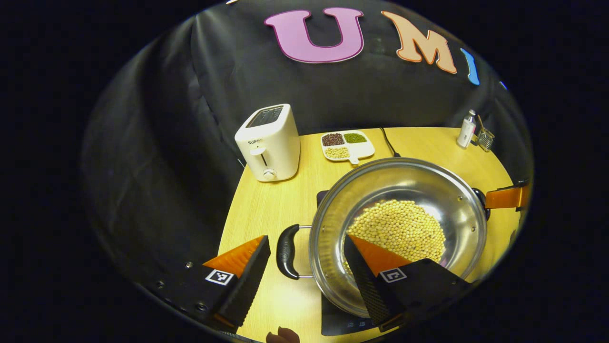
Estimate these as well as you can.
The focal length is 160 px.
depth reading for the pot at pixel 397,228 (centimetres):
20
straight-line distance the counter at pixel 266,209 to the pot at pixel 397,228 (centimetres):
27
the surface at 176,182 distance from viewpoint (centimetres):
35
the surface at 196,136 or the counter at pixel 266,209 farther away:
surface at 196,136
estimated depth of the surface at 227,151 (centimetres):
55
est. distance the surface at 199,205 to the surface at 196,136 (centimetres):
27
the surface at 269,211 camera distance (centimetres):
32
